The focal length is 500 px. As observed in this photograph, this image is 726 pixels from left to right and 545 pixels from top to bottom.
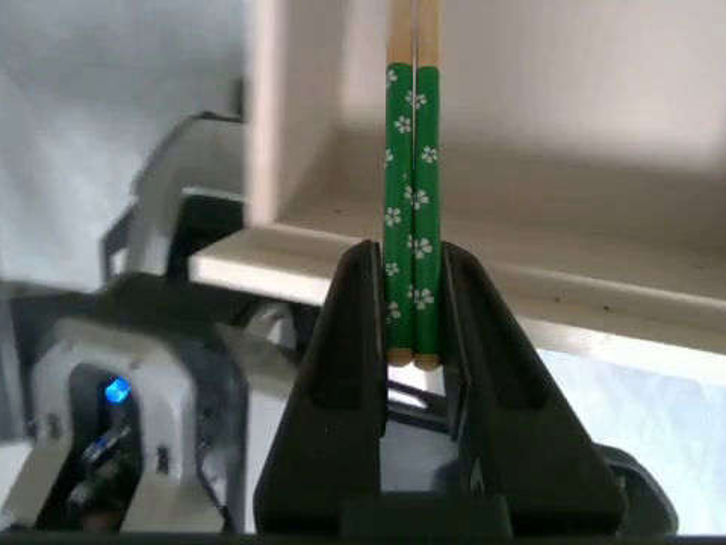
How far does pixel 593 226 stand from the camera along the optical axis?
40.3 centimetres

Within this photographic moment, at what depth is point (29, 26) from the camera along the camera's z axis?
0.86 m

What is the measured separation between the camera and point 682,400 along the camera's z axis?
771 mm

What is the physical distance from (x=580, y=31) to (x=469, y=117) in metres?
0.10

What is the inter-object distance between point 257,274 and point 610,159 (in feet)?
0.95

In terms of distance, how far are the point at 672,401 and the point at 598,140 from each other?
588 mm

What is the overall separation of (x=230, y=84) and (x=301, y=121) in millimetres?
516

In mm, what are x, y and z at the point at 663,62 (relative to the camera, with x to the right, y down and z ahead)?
(220, -154, 356)

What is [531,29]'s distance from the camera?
373mm

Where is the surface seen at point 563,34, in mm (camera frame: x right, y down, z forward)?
(151, -180, 368)

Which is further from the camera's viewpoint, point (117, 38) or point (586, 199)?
point (117, 38)

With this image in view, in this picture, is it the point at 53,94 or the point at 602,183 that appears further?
the point at 53,94

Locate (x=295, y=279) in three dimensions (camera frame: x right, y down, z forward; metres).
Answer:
(-0.038, 0.004, 0.279)

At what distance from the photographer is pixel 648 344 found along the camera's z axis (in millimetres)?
250

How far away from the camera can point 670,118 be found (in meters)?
0.36

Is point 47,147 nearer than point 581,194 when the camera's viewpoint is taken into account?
No

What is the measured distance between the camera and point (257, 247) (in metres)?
0.31

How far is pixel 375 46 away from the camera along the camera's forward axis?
40.0 centimetres

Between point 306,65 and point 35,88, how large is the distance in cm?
81.4

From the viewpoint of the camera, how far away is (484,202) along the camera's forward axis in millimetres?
420

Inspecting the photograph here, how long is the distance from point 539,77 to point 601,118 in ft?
0.19
